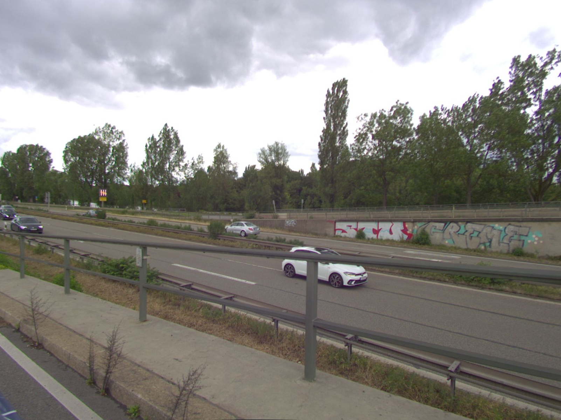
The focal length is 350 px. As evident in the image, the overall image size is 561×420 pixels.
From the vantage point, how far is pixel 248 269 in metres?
18.8

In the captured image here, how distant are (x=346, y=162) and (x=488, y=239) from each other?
20327 mm

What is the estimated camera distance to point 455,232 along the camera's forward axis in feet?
101

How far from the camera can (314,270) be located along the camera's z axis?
16079 millimetres

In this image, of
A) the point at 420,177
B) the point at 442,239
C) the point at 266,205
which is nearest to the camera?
the point at 442,239

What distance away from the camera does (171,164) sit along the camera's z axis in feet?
243

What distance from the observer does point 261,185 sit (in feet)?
203

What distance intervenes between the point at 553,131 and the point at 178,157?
63151 millimetres

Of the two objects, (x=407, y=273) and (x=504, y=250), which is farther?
(x=504, y=250)

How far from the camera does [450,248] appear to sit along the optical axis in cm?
3091

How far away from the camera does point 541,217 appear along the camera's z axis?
3262cm

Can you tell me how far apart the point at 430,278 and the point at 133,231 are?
28.8m

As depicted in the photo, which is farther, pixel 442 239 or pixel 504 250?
pixel 442 239

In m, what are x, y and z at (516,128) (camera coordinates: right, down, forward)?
(21.78, -7.37, 33.90)

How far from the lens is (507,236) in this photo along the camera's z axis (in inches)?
1131

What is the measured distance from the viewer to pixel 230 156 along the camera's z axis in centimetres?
7000

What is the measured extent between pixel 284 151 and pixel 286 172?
3.61 meters

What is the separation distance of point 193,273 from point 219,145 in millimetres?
59223

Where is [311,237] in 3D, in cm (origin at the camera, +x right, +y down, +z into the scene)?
(326, 288, 3746)

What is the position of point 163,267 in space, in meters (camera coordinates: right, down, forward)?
(-6.27, 2.99, 18.40)

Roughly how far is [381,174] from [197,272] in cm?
3115

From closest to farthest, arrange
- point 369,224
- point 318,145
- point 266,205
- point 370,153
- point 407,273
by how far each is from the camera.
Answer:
point 407,273 → point 369,224 → point 370,153 → point 318,145 → point 266,205

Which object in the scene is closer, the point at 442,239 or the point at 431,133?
the point at 442,239
